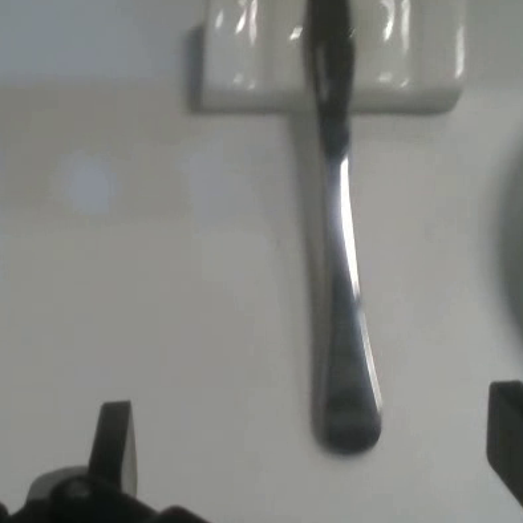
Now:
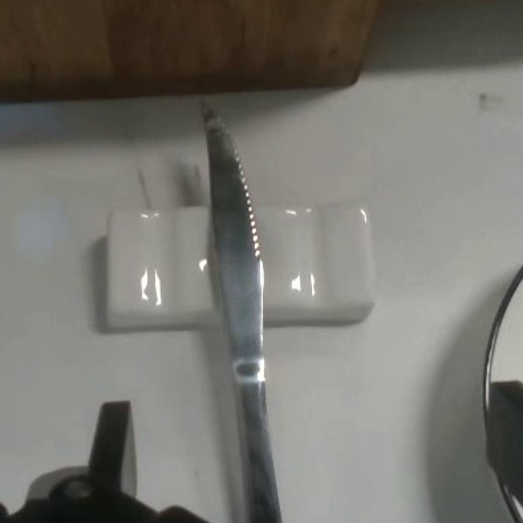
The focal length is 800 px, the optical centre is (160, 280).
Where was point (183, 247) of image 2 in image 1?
[278, 30]
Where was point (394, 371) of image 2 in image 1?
[477, 157]
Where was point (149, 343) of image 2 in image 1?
[239, 126]
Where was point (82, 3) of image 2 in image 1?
out of view
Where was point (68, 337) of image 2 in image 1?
[162, 119]
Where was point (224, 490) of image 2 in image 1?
[305, 256]
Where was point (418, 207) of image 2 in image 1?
[512, 10]
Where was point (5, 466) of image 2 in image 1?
[102, 227]
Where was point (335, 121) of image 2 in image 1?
out of view
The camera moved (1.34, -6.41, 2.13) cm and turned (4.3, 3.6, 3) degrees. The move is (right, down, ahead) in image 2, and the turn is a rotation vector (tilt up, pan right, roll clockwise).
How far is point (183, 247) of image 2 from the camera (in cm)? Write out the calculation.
Match in image 1: (278, 30)
Lens distortion: small
With the camera's turn undone = (278, 30) rotated by (-4.3, -3.6, -3) degrees = (214, 92)
Disparity in y = 92 - 247 = -155 px
Pixels from centre = 92 - 280 = -188 px
Depth = (focal length · move down - pixels from centre · move ahead) / disparity = (800 · (-6.41) - (-188) · 2.13) / (-155) = (-5128 - (-400.44)) / (-155) = -4727.56 / (-155) = 30.5 cm
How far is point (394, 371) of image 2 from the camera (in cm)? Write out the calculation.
Match in image 1: (477, 157)
Lens distortion: small
With the camera's turn undone = (477, 157) rotated by (-4.3, -3.6, -3) degrees = (413, 205)
Disparity in y = 205 - 371 = -166 px
Pixels from centre = 205 - 280 = -75 px
Depth = (focal length · move down - pixels from centre · move ahead) / disparity = (800 · (-6.41) - (-75) · 2.13) / (-166) = (-5128 - (-159.75)) / (-166) = -4968.25 / (-166) = 29.9 cm
